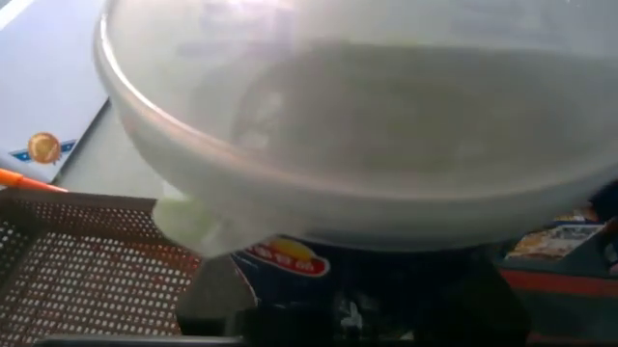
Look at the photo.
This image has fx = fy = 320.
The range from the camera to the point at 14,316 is 425 millimetres.
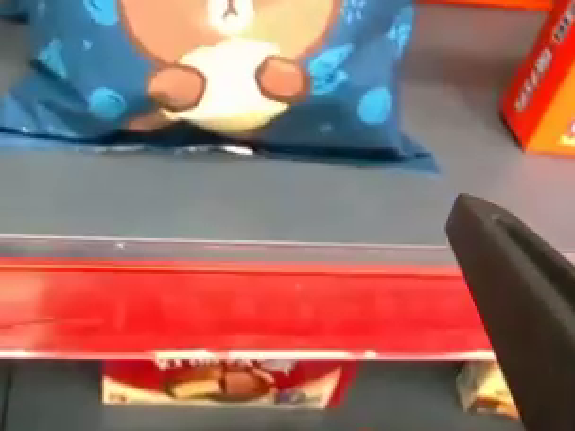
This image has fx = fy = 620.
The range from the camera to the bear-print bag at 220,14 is 240 millimetres.
